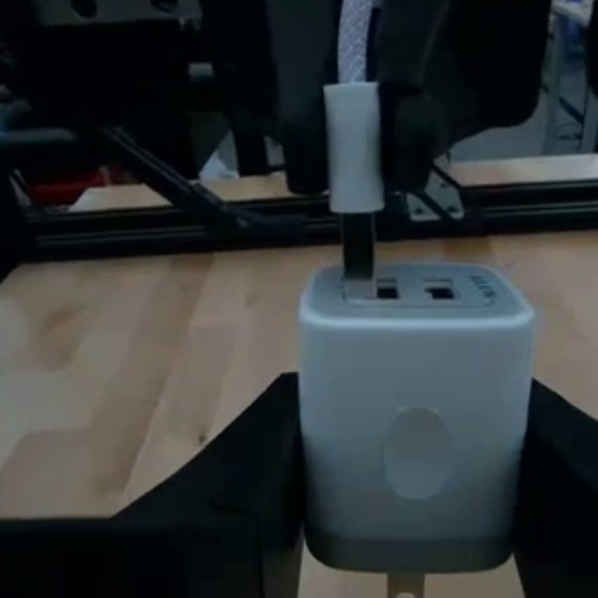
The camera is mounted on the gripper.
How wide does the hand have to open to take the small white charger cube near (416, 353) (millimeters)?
To fit around the small white charger cube near (416, 353), the fingers should spread 31 mm.
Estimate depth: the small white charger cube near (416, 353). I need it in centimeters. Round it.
From the viewpoint of this photo, the small white charger cube near (416, 353) is 8 cm away.
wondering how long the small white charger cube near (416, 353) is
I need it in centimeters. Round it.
Tip to tip, the small white charger cube near (416, 353) measures about 5 cm.
